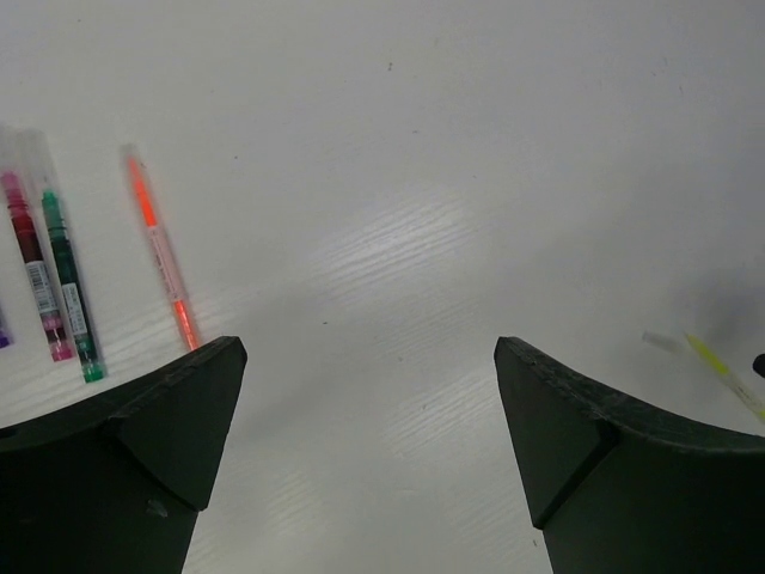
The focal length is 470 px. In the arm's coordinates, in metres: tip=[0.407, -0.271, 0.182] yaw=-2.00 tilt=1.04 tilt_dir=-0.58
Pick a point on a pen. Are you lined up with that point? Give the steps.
Pen: pixel (36, 154)
Where the gripper would land if lowered straight down: (313, 351)
Gap right in the image ~ -0.166 m
Gap up in the image ~ 0.114 m
Image right, in the arm's axes = (cos(yaw), sin(yaw)) = (cos(-2.00), sin(-2.00)) = (-0.416, -0.909)
Image up, in the arm's axes = (-sin(yaw), cos(yaw)) = (0.909, -0.416)
Move = gap right * image right + gap up * image up = -0.166 * (-0.416, -0.909) + 0.114 * (0.909, -0.416) = (0.173, 0.103) m
Goal = tip + move = (0.407, -0.271) + (0.173, 0.103) = (0.580, -0.168) m
Length of the move = sqrt(0.173**2 + 0.103**2) = 0.201 m
Lined up (within 0.02 m)? 0.201 >= 0.02, so no
